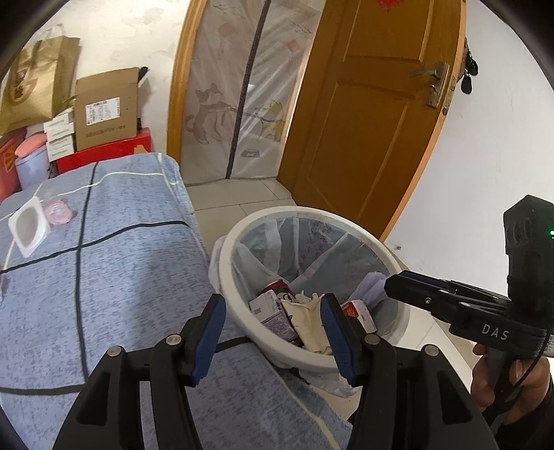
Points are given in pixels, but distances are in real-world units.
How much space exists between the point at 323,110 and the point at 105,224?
1179 millimetres

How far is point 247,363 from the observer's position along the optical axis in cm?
14.5

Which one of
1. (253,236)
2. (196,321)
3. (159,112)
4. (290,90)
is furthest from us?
(290,90)

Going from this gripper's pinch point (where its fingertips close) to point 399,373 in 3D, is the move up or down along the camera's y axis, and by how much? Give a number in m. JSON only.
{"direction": "down", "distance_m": 0.017}

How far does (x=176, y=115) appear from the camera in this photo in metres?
0.72

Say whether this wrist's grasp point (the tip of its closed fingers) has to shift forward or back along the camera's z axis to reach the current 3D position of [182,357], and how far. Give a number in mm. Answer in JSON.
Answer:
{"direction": "back", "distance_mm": 63}

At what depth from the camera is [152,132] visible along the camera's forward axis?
2.371 feet

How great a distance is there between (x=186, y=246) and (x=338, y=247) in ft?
0.78

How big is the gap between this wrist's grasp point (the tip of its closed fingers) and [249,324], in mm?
56

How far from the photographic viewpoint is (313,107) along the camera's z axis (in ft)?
3.56

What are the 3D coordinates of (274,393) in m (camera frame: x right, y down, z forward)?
(0.000, 0.115, 0.132)

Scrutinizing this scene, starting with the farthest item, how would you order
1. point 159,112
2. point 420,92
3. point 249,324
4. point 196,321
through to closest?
point 159,112 → point 420,92 → point 249,324 → point 196,321

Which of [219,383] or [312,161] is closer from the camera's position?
[219,383]

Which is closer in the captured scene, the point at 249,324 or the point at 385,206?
the point at 249,324

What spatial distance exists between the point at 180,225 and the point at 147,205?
0.221ft

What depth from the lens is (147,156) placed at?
37.2 cm

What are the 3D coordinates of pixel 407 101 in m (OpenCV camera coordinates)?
(0.451, -0.475, 0.498)

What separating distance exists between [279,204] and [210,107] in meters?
0.75

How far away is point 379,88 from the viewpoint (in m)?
0.60

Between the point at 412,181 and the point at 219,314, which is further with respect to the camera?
the point at 412,181

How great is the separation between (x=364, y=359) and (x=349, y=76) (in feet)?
3.72

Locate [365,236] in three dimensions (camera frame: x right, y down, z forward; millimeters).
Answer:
(142, -8, 313)

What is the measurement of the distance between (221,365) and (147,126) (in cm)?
94.9

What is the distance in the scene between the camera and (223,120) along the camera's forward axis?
1109 millimetres

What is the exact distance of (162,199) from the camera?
27.8cm

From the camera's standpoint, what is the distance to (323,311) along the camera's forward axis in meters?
0.11

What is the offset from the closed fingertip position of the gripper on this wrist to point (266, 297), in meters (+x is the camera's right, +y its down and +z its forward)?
(-0.010, 0.037, 0.137)
